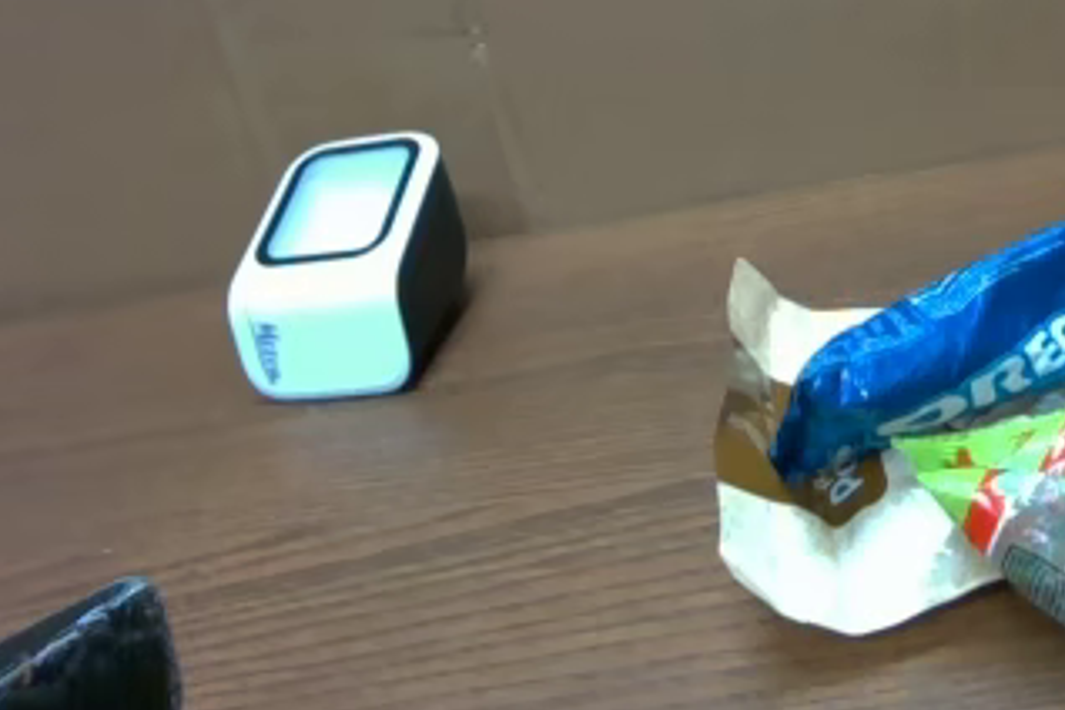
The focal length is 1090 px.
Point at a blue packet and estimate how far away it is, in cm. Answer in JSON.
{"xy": [1019, 319], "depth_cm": 35.2}
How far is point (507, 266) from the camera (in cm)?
61.0
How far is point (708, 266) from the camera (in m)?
0.559
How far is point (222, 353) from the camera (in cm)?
58.8
